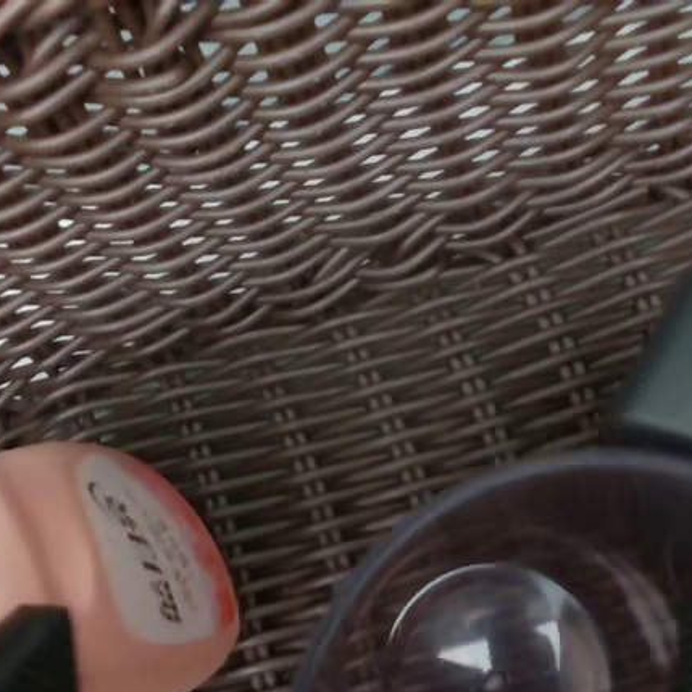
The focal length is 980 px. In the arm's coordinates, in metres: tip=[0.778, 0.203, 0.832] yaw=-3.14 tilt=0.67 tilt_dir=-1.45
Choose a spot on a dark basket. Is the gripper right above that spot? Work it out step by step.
Dark basket: pixel (331, 258)
Where the gripper would land: (402, 639)
Error right in the picture ≈ -0.013 m
Error up in the picture ≈ 0.083 m
Picture right, in the arm's axes = (cos(yaw), sin(yaw)) = (cos(-3.14), sin(-3.14)) = (-1.000, -0.002)
Picture up, in the arm's axes = (-sin(yaw), cos(yaw)) = (0.002, -1.000)
Move = error right · picture right + error up · picture up = -0.013 · (-1.000, -0.002) + 0.083 · (0.002, -1.000) = (0.013, -0.083) m
Goal = tip + move = (0.778, 0.203) + (0.013, -0.083) = (0.791, 0.120) m
Length of the move = √(0.013² + (-0.083)²) = 0.084 m
Lined up (within 0.02 m)? 0.084 ≥ 0.02, so no
